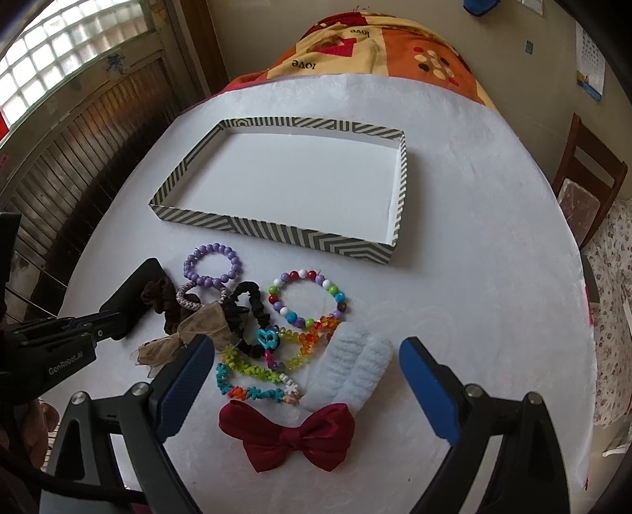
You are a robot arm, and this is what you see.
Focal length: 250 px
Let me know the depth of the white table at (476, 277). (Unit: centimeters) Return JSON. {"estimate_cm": 23.8}
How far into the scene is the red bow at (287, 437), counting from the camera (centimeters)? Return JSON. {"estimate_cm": 14.9}
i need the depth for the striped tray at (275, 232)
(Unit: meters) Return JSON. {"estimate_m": 0.257}
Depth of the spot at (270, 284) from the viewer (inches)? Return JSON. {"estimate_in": 9.8}
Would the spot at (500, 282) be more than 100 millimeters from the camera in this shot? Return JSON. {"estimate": true}
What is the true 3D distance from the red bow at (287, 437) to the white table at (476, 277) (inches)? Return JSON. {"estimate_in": 9.9}
